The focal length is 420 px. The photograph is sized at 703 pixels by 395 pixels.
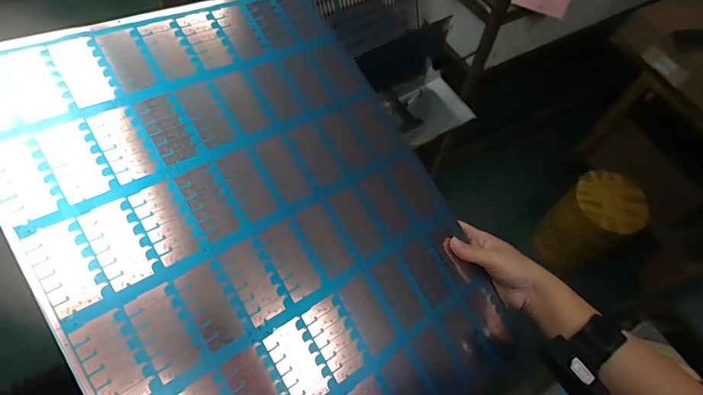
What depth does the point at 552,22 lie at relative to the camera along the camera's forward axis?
1.092m

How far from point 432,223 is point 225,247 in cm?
23.8

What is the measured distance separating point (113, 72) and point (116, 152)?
0.321m

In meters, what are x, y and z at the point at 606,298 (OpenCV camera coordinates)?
(0.951, 0.377, 1.576)

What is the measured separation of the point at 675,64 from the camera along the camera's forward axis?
1293 millimetres

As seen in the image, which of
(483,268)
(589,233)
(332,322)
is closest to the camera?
(332,322)

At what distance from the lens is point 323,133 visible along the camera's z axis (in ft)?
1.595

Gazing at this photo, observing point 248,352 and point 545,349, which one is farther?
point 545,349

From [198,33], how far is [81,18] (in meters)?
1.069

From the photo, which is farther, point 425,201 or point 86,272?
point 425,201

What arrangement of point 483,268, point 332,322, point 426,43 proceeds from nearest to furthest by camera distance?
point 332,322 < point 483,268 < point 426,43

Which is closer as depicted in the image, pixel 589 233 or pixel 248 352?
pixel 248 352

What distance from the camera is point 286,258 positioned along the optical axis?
424 mm

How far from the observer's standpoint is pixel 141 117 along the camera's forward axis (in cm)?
148.3

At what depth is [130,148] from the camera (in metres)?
1.414

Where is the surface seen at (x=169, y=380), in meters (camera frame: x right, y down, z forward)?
(-0.155, 0.155, 0.359)

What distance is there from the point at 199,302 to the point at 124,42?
1.513 m

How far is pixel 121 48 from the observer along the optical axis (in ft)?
5.070

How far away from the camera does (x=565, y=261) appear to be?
59.82 inches

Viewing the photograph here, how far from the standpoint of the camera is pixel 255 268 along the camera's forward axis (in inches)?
16.16

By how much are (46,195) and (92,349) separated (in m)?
0.140

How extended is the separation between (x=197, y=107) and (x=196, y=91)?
0.195 ft

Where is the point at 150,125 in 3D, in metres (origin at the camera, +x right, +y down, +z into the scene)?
(-0.692, -0.248, 1.456)
